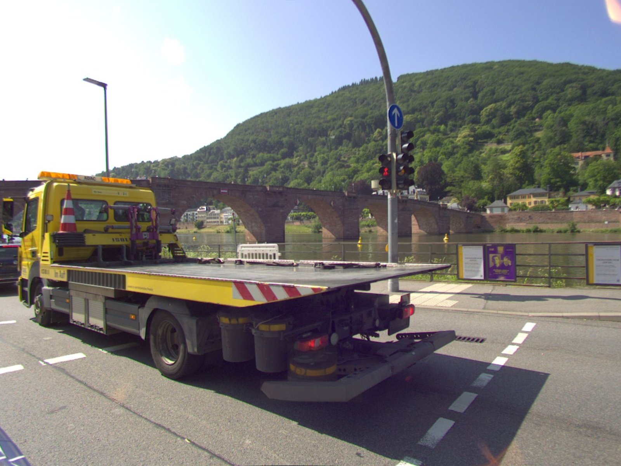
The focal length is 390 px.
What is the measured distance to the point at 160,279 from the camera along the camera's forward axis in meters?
7.14

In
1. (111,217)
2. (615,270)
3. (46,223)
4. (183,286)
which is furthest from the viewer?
(615,270)

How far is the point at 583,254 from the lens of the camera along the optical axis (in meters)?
9.18

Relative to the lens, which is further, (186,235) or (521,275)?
(521,275)

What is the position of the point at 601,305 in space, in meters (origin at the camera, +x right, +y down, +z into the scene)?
(5.00, 1.21, 6.94)

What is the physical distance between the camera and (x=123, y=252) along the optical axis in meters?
7.45

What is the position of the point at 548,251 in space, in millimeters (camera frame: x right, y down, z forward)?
(5565, 427, 9364)

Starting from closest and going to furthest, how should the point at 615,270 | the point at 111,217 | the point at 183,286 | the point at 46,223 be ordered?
1. the point at 46,223
2. the point at 111,217
3. the point at 183,286
4. the point at 615,270

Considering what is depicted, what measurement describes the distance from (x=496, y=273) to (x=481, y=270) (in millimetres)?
353

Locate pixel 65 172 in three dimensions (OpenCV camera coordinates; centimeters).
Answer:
(-475, -114, 728)

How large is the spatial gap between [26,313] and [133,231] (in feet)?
10.4

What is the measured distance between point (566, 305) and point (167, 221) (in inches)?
293

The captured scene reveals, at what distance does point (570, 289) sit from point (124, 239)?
29.9 feet

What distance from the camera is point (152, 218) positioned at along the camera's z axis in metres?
7.63

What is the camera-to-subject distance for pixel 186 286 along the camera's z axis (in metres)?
7.74

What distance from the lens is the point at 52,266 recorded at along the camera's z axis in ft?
18.9

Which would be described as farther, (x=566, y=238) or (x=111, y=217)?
(x=566, y=238)

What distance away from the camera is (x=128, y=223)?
7.21 meters

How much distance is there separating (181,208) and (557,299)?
24.8 ft

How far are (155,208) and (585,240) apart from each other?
9392 mm

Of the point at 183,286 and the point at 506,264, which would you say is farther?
the point at 506,264

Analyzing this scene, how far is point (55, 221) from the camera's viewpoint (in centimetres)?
625

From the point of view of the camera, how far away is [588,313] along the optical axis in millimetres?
6619
